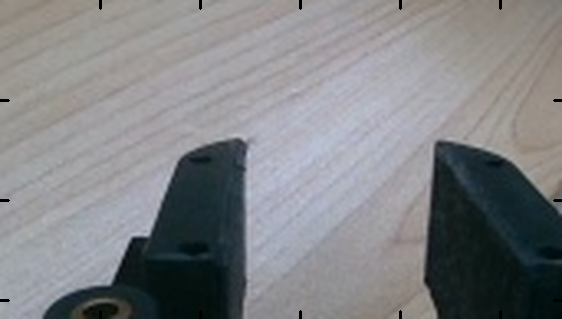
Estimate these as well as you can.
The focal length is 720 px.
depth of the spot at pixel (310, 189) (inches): 7
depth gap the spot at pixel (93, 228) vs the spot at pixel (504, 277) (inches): 3
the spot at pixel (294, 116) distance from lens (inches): 7
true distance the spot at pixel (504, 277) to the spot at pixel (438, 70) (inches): 5
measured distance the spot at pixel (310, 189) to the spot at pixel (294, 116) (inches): 1
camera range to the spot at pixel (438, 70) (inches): 8
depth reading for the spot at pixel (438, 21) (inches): 8
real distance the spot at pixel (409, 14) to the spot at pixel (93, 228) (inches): 4
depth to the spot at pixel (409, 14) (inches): 8
